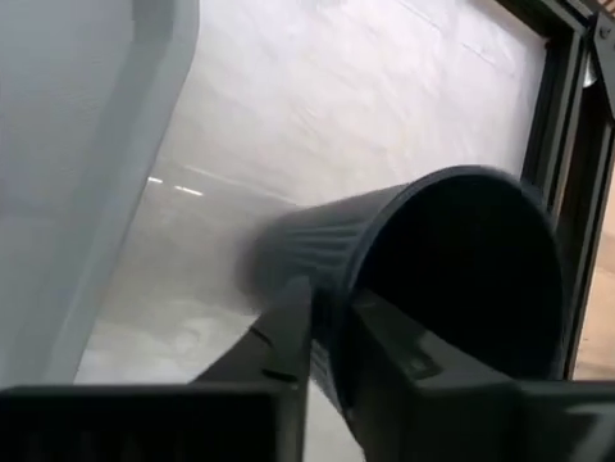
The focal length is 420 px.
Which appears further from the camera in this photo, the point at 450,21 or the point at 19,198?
the point at 450,21

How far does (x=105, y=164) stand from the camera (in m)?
0.153

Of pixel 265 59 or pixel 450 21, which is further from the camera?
pixel 450 21

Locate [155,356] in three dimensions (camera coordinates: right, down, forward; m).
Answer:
(-0.064, 0.052, 0.172)

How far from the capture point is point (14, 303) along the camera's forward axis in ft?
0.470

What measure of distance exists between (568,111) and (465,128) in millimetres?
78

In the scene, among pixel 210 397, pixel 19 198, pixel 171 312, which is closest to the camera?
pixel 210 397

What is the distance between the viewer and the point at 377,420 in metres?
0.076

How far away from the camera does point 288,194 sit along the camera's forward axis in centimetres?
18.7

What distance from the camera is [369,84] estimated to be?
20.3 cm

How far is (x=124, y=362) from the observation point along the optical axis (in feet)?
0.548

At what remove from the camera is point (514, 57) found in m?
0.246

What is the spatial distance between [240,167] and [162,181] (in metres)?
0.033

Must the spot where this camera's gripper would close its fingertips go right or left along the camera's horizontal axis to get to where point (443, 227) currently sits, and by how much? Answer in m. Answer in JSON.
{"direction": "right", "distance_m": 0.038}

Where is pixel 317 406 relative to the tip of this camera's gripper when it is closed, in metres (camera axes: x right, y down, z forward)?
(-0.003, 0.066, 0.092)

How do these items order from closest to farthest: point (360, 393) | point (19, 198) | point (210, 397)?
point (210, 397), point (360, 393), point (19, 198)

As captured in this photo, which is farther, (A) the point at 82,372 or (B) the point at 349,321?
(A) the point at 82,372

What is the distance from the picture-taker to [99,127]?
0.491ft

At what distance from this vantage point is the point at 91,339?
0.159 m

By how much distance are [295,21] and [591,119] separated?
20.8cm

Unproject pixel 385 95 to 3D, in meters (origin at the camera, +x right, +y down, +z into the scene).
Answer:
(0.038, -0.067, 0.207)

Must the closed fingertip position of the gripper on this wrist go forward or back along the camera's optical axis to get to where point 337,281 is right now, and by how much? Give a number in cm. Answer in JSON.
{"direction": "back", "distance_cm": 2.3}

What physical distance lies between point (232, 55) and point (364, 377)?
0.143 m

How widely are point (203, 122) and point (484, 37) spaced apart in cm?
16.8

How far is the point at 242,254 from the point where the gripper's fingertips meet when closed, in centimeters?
8.2

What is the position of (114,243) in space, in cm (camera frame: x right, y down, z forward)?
(-7.5, 0.5, 15.9)

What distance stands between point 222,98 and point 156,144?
3.5 centimetres
